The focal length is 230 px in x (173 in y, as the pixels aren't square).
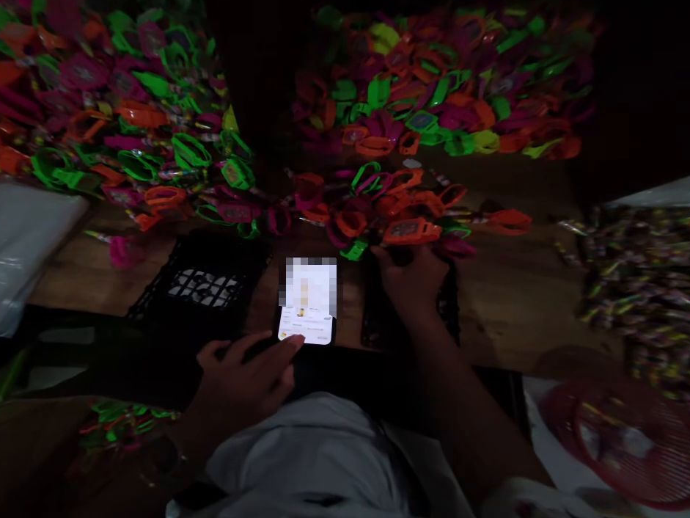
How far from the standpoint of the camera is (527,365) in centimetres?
35.7

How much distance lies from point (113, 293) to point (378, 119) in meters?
0.54

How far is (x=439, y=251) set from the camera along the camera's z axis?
37.4 cm

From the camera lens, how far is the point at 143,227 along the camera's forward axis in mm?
247

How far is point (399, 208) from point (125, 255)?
383 mm

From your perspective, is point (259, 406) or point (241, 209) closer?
point (259, 406)

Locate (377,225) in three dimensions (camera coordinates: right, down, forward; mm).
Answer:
(42, -63, 343)

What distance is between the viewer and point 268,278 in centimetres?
30.0

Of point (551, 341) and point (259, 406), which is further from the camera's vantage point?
point (551, 341)

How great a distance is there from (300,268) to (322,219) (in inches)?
3.86

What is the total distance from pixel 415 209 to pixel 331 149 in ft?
0.62

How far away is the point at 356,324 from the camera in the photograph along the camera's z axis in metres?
0.31

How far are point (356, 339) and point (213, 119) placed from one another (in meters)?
0.45

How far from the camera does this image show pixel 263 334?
0.24 m

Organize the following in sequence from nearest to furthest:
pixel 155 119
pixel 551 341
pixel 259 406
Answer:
pixel 259 406
pixel 155 119
pixel 551 341

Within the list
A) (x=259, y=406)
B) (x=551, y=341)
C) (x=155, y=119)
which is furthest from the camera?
(x=551, y=341)

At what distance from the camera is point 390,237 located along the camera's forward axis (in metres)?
0.27

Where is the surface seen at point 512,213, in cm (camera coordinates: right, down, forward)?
(24.1, -9.0, 40.7)

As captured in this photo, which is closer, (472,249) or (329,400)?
(329,400)

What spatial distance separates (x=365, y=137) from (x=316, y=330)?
0.41 meters

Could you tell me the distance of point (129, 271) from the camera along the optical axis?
0.26 metres

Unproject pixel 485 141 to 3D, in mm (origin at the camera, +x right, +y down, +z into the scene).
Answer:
(227, -260, 450)

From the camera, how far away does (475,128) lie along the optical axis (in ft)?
1.48
